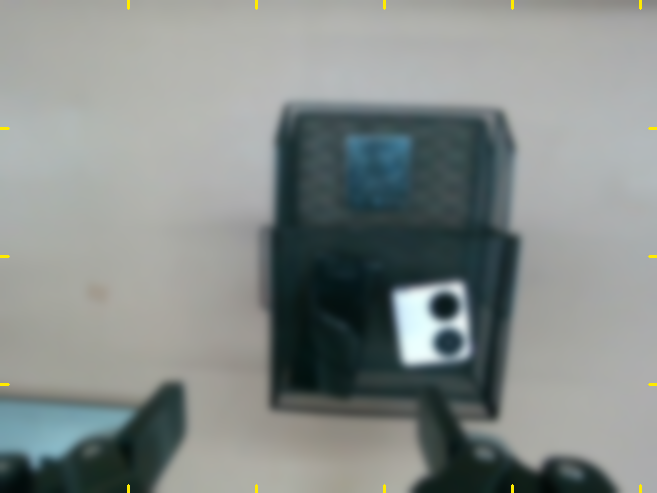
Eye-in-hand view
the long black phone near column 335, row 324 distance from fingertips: 10.3 inches
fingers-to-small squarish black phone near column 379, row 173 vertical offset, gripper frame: Up by 4.5 inches
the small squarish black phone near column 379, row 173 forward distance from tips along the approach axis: 13.3 inches
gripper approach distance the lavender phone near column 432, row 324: 9.7 inches
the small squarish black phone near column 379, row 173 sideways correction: Right by 2.9 inches
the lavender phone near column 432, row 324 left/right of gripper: Right
